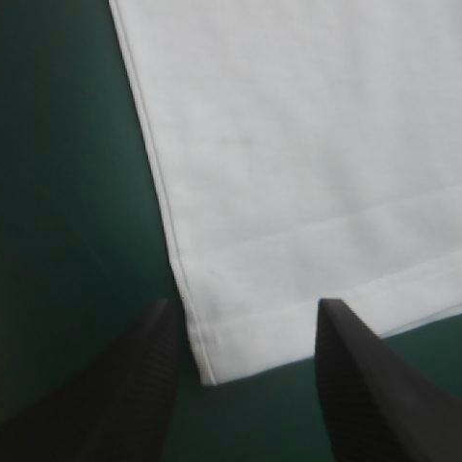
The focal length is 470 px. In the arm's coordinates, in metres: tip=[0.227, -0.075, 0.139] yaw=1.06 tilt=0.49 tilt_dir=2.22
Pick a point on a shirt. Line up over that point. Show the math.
Shirt: pixel (327, 144)
Going straight down, the gripper lands at: (216, 304)
Gap right in the image ≈ 0.049 m
Gap up in the image ≈ 0.063 m
Image right, in the arm's axes = (cos(yaw), sin(yaw)) = (cos(1.06), sin(1.06)) = (0.489, 0.872)
Image up, in the arm's axes = (-sin(yaw), cos(yaw)) = (-0.872, 0.489)
Move = gap right × image right + gap up × image up = 0.049 × (0.489, 0.872) + 0.063 × (-0.872, 0.489) = (-0.031, 0.074) m
Goal = tip + move = (0.227, -0.075) + (-0.031, 0.074) = (0.196, -0.001) m
Distance to move = √((-0.031)² + 0.074²) = 0.080 m
Lined up before moving (within 0.02 m)? 0.080 ≥ 0.02, so no
